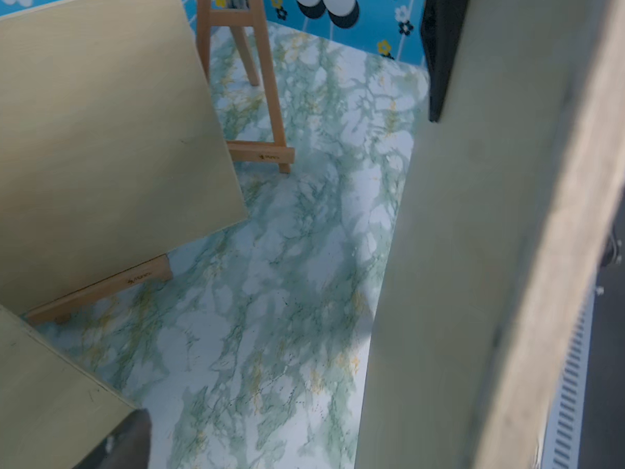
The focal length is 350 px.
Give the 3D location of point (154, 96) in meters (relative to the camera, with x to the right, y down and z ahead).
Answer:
(-0.189, -0.154, 0.402)

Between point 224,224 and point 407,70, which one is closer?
point 224,224

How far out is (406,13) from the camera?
2.406 ft

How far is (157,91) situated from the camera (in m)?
0.400

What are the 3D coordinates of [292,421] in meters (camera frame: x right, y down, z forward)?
(-0.027, 0.227, 0.454)

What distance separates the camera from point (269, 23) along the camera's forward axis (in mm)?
827

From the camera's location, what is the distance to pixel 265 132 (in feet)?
2.209

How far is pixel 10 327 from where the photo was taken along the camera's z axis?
0.300 metres

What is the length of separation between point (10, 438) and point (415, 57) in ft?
2.952

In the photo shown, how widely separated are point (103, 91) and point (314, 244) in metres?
0.349

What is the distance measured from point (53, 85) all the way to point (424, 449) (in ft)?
1.488

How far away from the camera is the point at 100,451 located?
0.073 meters

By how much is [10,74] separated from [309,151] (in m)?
0.443

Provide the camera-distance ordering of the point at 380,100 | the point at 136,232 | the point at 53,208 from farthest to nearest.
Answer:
the point at 380,100, the point at 136,232, the point at 53,208

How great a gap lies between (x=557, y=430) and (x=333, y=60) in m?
0.716

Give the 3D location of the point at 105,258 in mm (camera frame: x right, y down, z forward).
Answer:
(-297, 31, 478)

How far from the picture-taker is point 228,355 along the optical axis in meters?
0.487

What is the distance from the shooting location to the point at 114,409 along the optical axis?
40.7cm

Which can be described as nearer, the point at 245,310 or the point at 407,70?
the point at 245,310

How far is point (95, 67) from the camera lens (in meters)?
0.363

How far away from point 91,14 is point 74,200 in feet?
0.676

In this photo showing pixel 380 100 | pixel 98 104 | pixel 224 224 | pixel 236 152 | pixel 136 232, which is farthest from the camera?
pixel 380 100

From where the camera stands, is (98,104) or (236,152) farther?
(236,152)
